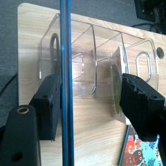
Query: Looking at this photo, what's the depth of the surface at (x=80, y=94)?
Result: The depth is 0.42 meters.
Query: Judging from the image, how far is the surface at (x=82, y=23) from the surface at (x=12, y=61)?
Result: Roughly 0.78 meters.
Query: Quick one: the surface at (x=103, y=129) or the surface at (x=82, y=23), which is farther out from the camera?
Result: I think the surface at (x=103, y=129).
